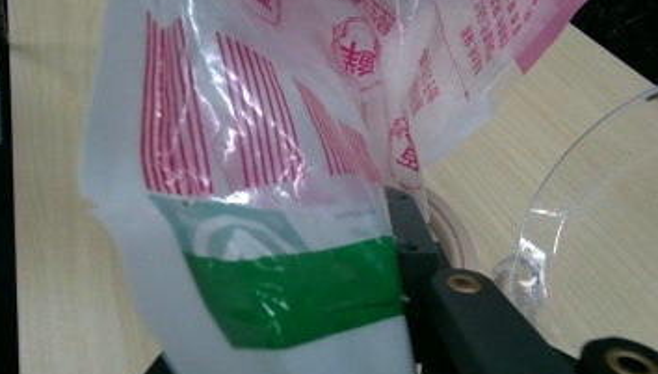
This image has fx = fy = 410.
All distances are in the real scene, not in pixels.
From pixel 653,270 to pixel 93,278 it is 360 mm.
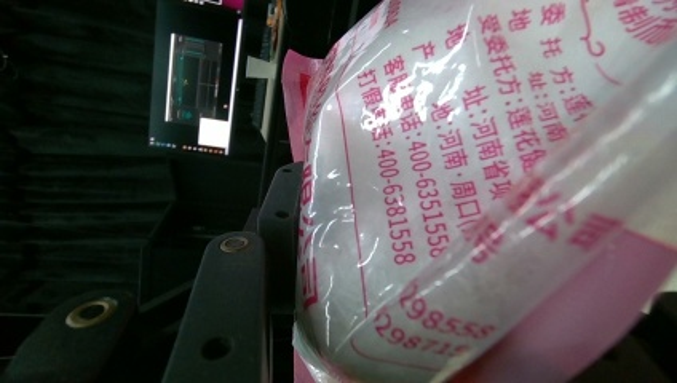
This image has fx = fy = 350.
From pixel 71,235 to pixel 27,88 it is 792 mm.
